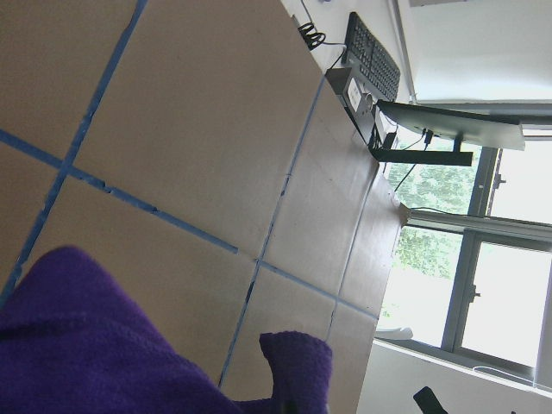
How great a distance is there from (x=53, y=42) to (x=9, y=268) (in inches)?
8.77

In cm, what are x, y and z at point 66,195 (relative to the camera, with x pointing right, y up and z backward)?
(-22.0, 1.5, -42.1)

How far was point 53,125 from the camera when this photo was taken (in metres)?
0.400

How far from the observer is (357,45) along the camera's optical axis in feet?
3.709

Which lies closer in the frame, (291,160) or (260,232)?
(260,232)

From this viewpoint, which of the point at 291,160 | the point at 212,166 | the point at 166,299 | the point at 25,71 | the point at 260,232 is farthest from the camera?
the point at 291,160

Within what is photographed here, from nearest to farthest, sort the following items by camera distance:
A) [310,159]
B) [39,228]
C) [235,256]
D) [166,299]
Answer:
1. [39,228]
2. [166,299]
3. [235,256]
4. [310,159]

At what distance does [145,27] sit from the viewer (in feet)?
1.537

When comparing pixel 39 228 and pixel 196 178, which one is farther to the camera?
pixel 196 178

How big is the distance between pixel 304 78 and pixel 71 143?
0.482 m

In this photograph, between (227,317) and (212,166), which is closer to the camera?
(212,166)

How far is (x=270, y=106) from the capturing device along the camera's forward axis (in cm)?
69.5

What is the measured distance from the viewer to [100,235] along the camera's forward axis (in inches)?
18.12

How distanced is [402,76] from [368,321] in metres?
0.917

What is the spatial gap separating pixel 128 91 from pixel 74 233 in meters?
0.171

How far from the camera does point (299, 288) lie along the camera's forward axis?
885mm

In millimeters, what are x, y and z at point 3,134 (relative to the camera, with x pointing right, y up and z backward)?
(-249, 69, -364)

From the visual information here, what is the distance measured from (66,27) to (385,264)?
1206mm

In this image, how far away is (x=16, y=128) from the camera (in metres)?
0.372

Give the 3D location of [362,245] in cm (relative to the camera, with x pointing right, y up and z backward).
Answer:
(25.2, -10.5, -117.4)

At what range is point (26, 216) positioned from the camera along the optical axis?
39.0 centimetres

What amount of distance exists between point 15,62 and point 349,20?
36.95 inches

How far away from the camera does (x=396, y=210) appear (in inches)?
55.06
